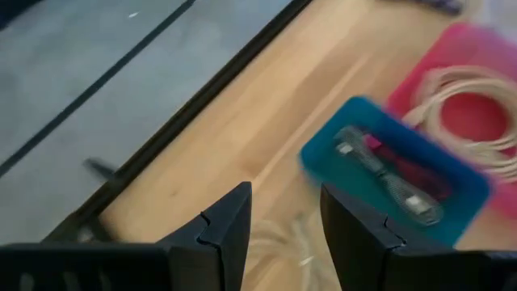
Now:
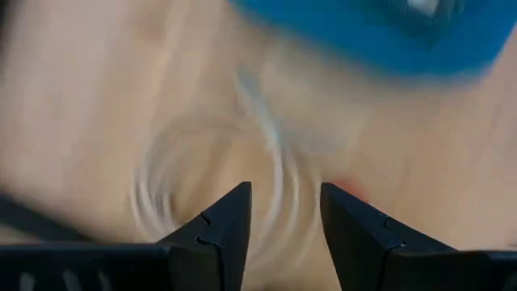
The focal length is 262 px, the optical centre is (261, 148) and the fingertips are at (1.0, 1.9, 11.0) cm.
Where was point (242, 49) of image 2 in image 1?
[301, 199]
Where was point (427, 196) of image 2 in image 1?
out of view
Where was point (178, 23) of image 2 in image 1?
[269, 169]
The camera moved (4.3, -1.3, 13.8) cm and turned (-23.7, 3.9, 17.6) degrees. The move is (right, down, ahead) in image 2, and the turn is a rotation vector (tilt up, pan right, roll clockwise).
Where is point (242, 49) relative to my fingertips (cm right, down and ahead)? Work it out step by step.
In image 1: (301, 199)
Lens distortion: small
With the camera's turn undone = (301, 199) rotated by (23.7, -3.9, -17.6) degrees = (280, 79)
Shift in x = 280 - 242 = 38 px
Pixels from centre = 280 - 261 = 19 px
Depth = (focal length * move right - pixels from centre * move ahead) / shift = (262 * 4.3 - 19 * 13.8) / 38 = (1126.6 - 262.2) / 38 = 864.4 / 38 = 22.7 cm
Right of the camera = (x - centre x) * depth / focal length = (242 - 261) * 22.7 / 262 = -1.6 cm
Down from the camera = (y - centre y) * depth / focal length = (49 - 148) * 22.7 / 262 = -8.6 cm
Offset = (right, down, depth) - fingertips = (-1.6, -8.6, 22.7) - (1.0, 1.9, 11.0) = (-2.6, -10.5, 11.7) cm
Between the fingers? no
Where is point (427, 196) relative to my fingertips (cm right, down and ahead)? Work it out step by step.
In image 1: out of view, so can't triangulate
Depth by eye ~ 21.6 cm
Right of the camera ~ 13.9 cm
Down from the camera ~ 4.1 cm
Offset = (right, down, depth) - fingertips = (13.9, 4.1, 21.6) - (1.0, 1.9, 11.0) = (12.9, 2.2, 10.6) cm
Between the fingers? no
